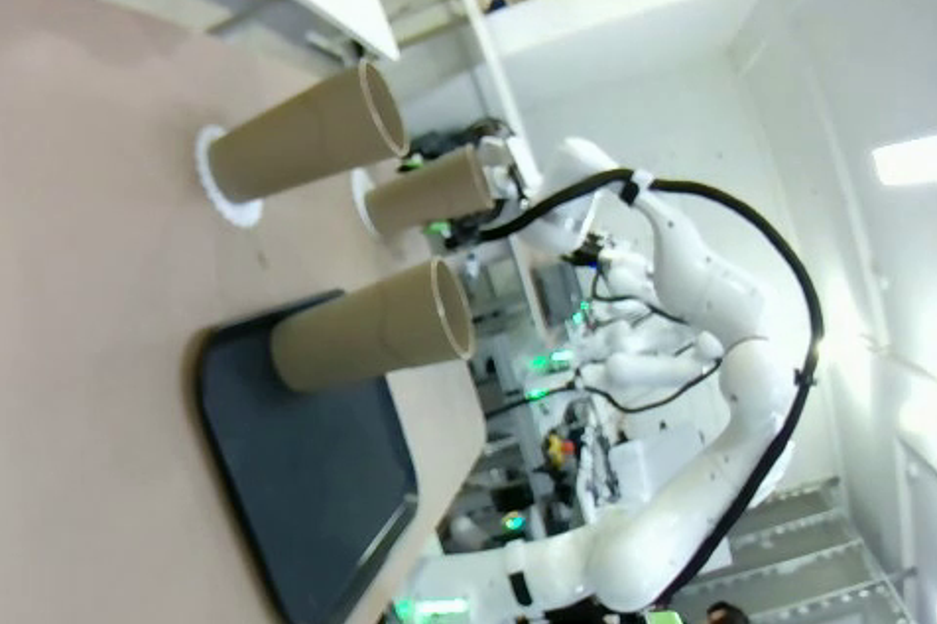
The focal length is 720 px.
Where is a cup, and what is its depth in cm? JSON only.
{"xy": [406, 321], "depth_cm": 55.6}
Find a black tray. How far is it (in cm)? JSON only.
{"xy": [319, 475], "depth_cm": 63.7}
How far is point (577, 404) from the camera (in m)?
2.799
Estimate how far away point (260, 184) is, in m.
0.593
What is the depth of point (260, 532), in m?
0.505
